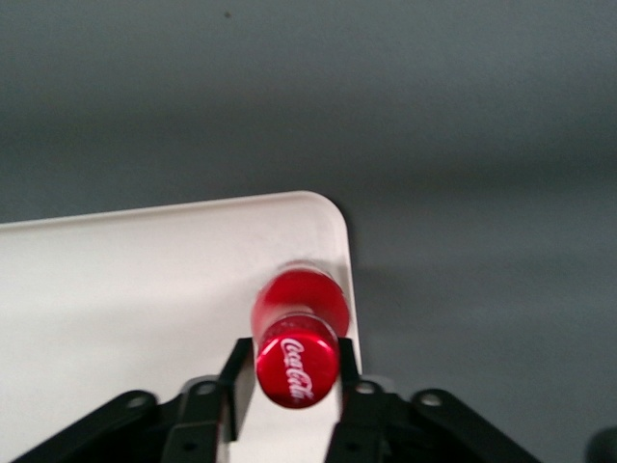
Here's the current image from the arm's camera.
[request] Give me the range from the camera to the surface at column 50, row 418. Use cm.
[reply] 28.9
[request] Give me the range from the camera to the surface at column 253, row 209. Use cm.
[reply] 29.5
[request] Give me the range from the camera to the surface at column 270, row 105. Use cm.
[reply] 29.8
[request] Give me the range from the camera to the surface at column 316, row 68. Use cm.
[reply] 30.0
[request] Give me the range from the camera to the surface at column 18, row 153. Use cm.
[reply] 29.4
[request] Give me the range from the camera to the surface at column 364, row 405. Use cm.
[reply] 9.9
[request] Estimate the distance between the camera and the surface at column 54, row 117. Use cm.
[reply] 29.5
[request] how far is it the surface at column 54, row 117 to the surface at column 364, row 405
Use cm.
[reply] 32.6
